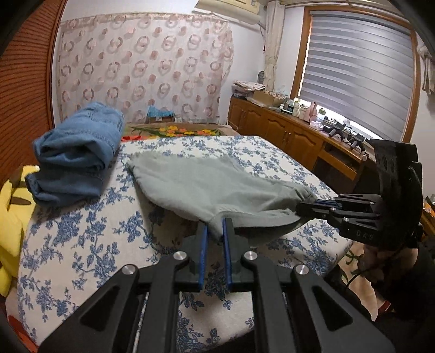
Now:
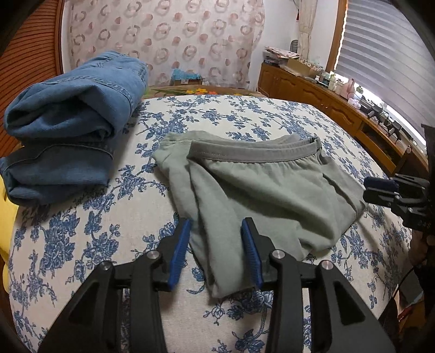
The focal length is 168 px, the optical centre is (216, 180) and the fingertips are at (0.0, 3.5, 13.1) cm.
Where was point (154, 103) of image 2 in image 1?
[128, 146]
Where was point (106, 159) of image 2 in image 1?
[99, 182]
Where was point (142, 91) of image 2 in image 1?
[120, 138]
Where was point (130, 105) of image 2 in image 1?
[112, 150]
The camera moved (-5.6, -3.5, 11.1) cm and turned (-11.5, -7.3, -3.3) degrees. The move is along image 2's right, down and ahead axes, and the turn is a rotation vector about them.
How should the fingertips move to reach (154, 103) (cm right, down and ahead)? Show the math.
Same point in image 1: (128, 146)
Lens distortion: too large to triangulate
Estimated depth ≈ 28.1 cm
Right of the camera ≈ -11.9 cm
Down from the camera ≈ -14.8 cm
From the fingertips = (right, down, depth) - fingertips = (-11.9, -14.8, 28.1) - (0.0, 3.5, 13.1) = (-11.9, -18.3, 15.0) cm
Is that point where the fingertips would close? no
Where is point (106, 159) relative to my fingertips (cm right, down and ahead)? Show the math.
Same point in image 1: (99, 182)
Lens distortion: too large to triangulate
Estimated depth ≈ 14.1 cm
Right of the camera ≈ -11.1 cm
Down from the camera ≈ -2.1 cm
From the fingertips = (right, down, depth) - fingertips = (-11.1, -2.1, 14.1) - (0.0, 3.5, 13.1) = (-11.1, -5.6, 1.0) cm
Is that point where the fingertips would close? no
